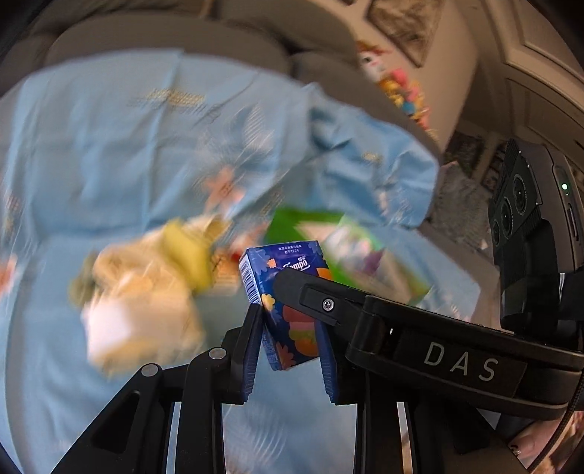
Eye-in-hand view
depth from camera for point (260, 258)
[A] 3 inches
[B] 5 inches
[B]

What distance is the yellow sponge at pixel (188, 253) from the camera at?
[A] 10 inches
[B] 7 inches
[A]

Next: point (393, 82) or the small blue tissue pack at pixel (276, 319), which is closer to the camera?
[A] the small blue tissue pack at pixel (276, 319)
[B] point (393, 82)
[A]

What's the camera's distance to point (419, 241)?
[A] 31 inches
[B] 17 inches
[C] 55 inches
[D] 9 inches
[A]

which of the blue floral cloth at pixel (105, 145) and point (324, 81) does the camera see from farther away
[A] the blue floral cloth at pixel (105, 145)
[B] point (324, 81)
[B]

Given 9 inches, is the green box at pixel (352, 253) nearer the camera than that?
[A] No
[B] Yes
[A]

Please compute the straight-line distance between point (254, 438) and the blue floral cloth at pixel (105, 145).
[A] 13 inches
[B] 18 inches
[B]

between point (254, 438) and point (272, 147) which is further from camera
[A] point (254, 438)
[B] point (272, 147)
[B]

